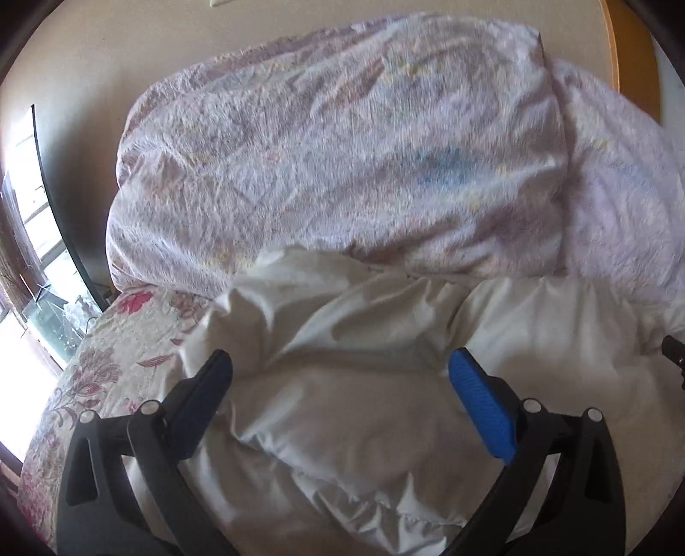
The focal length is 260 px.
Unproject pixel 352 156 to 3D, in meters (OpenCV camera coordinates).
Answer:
(0.010, -0.106, 0.211)

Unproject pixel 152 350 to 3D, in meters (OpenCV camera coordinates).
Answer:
(-0.207, 0.078, 0.226)

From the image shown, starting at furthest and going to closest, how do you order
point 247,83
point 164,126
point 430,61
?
point 164,126
point 247,83
point 430,61

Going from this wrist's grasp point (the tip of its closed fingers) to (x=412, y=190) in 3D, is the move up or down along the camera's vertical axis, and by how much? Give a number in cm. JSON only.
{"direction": "up", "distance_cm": 11.0}

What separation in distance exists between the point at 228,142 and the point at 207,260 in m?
0.128

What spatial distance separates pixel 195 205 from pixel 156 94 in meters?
0.246

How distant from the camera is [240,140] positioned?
23.2 cm

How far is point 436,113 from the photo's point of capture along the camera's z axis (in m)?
0.182

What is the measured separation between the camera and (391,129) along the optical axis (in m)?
0.196

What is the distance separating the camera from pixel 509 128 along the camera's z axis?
16.6 cm

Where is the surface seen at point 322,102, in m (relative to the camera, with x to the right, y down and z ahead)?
(-0.017, -0.163, 0.203)

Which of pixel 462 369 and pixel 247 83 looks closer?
pixel 462 369

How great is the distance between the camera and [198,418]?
0.073m

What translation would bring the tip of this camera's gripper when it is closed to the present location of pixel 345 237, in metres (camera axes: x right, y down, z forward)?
(0.004, -0.069, 0.085)

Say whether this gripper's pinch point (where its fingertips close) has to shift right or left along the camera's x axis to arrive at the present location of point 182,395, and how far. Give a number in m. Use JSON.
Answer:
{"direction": "left", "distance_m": 0.054}

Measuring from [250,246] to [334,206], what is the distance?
3.48 inches

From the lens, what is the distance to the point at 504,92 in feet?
0.524

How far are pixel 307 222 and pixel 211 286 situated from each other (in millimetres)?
126

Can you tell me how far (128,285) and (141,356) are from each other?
161 millimetres

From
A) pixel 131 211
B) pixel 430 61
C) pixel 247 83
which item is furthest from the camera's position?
pixel 131 211

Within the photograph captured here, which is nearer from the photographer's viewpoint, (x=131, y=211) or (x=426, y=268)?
(x=426, y=268)

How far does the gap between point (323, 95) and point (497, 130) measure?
15.9cm

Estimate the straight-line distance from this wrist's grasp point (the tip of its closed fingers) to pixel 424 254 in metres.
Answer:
0.115

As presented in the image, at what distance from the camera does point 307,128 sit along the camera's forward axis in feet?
0.708

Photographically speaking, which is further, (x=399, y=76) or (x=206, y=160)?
(x=206, y=160)

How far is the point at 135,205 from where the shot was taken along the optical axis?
260 millimetres

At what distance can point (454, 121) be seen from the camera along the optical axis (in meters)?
0.178
